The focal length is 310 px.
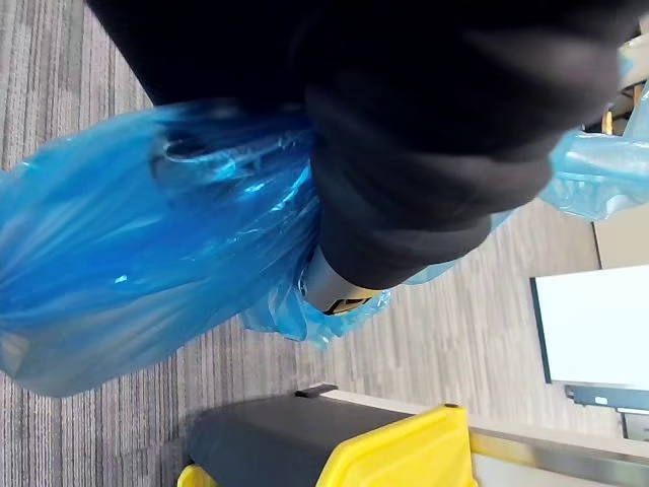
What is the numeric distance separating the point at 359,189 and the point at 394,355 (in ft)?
3.606

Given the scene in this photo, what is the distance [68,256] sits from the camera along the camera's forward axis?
133mm

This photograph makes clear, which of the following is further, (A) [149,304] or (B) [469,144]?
(A) [149,304]

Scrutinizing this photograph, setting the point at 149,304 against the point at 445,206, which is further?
the point at 149,304

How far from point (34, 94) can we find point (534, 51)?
2.432 ft

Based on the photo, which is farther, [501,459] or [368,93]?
[501,459]

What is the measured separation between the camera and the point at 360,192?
9.0 centimetres

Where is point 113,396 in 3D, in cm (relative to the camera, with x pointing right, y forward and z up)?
(-37.7, 52.5, -24.7)

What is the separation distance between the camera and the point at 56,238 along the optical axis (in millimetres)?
130

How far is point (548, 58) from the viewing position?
0.057m

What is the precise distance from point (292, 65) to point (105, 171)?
9.2cm

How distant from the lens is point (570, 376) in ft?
7.035

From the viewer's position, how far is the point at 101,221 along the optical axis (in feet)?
0.438

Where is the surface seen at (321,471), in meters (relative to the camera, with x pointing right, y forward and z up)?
(-0.011, 0.315, -0.225)

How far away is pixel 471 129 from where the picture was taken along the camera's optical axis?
65mm

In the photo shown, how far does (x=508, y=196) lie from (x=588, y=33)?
32 millimetres

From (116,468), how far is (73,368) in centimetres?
53.0

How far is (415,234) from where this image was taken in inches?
3.30

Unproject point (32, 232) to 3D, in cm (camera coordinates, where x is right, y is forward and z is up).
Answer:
(-12.7, 12.9, 0.8)

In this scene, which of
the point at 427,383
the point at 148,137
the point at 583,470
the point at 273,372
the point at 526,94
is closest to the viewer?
the point at 526,94

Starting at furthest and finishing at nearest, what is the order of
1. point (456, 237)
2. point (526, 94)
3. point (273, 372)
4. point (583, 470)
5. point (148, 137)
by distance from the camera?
point (273, 372) → point (583, 470) → point (148, 137) → point (456, 237) → point (526, 94)

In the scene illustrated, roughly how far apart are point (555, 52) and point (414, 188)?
0.035 metres

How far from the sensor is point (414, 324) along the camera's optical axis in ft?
3.976
